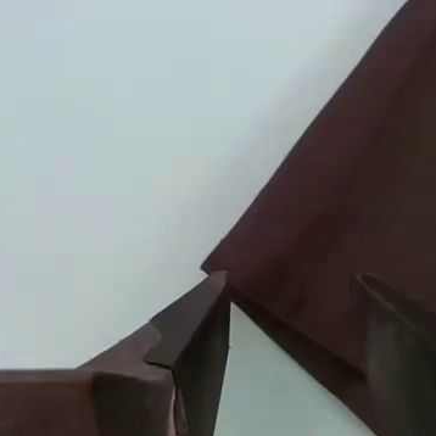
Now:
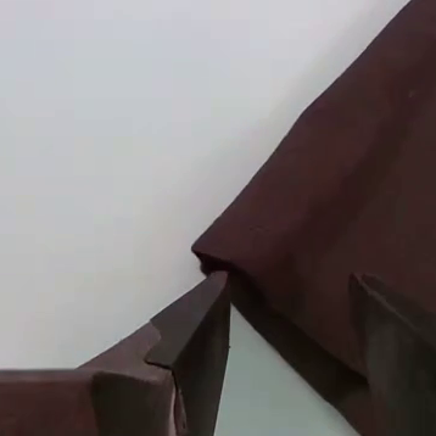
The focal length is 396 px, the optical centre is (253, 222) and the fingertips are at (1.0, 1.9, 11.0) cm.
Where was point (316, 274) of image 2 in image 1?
[315, 281]
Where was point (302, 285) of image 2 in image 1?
[302, 292]
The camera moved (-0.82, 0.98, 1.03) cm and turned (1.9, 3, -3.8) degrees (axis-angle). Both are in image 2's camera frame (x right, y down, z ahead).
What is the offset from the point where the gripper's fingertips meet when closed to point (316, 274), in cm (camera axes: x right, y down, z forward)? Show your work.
Same point in image 1: (315, 281)
Lens distortion: small
Without the rotation = (315, 281) rotated by (-1.9, -3, 3.8) degrees = (290, 297)
Disparity in x = 290 − 316 = -26 px
Pixels from centre = 290 − 253 = 37 px
Depth = (focal length × move right − pixels from centre × move ahead) / disparity = (396 × (-0.82) − 37 × 1.03) / (-26) = (-324.72 − 38.11) / (-26) = -362.83 / (-26) = 14.0 cm
Right of the camera = (x − centre x) × depth / focal length = (316 − 253) × 14.0 / 396 = 2.2 cm
Down from the camera = (y − centre y) × depth / focal length = (274 − 222) × 14.0 / 396 = 1.8 cm
Offset = (right, down, depth) − fingertips = (2.2, 1.8, 14.0) − (1.0, 1.9, 11.0) = (1.2, -0.1, 3.0) cm
Would the fingertips close on that exact spot? no
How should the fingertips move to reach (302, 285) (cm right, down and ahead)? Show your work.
Same point in image 1: (302, 292)
Lens distortion: small
Without the rotation = (302, 292) rotated by (-1.9, -3, 3.8) degrees = (276, 308)
Disparity in x = 276 − 302 = -26 px
Pixels from centre = 276 − 253 = 23 px
Depth = (focal length × move right − pixels from centre × move ahead) / disparity = (396 × (-0.82) − 23 × 1.03) / (-26) = (-324.72 − 23.69) / (-26) = -348.41 / (-26) = 13.4 cm
Right of the camera = (x − centre x) × depth / focal length = (302 − 253) × 13.4 / 396 = 1.7 cm
Down from the camera = (y − centre y) × depth / focal length = (285 − 222) × 13.4 / 396 = 2.1 cm
Offset = (right, down, depth) − fingertips = (1.7, 2.1, 13.4) − (1.0, 1.9, 11.0) = (0.7, 0.2, 2.4) cm
Would the fingertips close on that exact spot? no
